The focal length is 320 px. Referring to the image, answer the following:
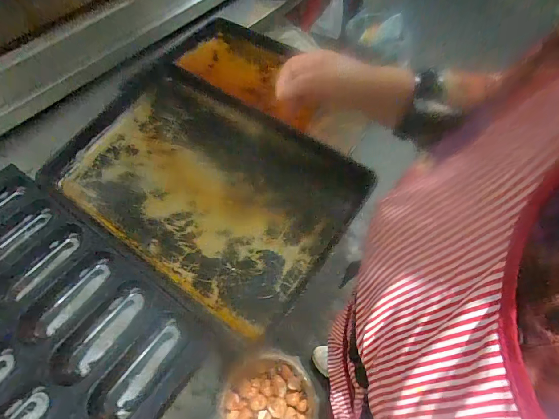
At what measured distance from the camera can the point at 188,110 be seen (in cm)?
75.1

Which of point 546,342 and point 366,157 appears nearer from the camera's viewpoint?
point 546,342

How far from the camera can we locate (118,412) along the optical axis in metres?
0.494

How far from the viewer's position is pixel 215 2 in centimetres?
115.5

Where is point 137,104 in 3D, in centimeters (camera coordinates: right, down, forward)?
(-34.5, -25.6, 78.0)

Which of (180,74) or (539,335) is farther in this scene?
(180,74)

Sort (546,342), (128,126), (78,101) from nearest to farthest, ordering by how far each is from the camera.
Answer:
(546,342) < (128,126) < (78,101)

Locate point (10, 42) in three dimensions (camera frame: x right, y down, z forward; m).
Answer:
(-0.638, -0.397, 0.763)

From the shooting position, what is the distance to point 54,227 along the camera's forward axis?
0.632m

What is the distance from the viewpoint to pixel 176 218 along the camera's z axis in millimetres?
661

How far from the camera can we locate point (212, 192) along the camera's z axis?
0.675m

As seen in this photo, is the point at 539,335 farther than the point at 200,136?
No

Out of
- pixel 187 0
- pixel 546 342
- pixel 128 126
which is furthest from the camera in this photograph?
pixel 187 0

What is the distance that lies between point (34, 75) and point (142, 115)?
0.342 metres

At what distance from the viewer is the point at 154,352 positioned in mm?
539

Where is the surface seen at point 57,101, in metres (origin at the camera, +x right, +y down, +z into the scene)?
(-0.630, -0.306, 0.910)

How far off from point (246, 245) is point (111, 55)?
709 mm

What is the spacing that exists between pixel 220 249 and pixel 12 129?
69.6cm

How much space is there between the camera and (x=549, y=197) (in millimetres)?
177

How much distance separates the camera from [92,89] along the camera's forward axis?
3.086ft

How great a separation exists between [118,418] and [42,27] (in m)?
0.890

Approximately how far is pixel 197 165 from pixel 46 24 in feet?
1.783

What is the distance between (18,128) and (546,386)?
1.132 m
